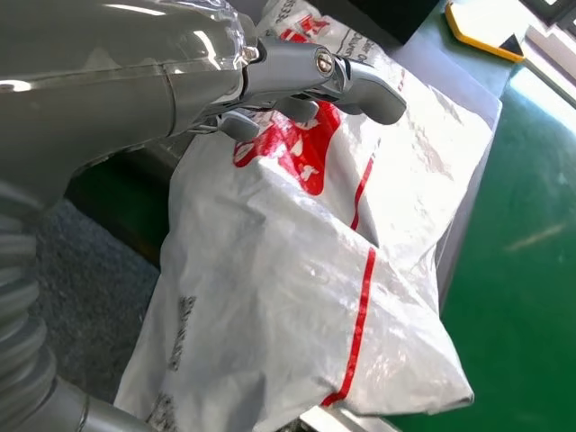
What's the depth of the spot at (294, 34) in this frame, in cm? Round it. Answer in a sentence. The spot at (294, 34) has a depth from the camera of 26 cm.
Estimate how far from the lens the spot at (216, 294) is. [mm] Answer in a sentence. The depth of the spot at (216, 294) is 168 mm.
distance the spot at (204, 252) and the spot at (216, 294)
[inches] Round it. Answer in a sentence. As the crow flies, the spot at (204, 252) to the spot at (216, 294) is 1 in.
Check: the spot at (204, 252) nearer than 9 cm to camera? No.
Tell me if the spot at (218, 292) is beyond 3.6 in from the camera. Yes.
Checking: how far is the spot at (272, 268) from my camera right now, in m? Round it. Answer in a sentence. The camera sees the spot at (272, 268) at a depth of 0.16 m.
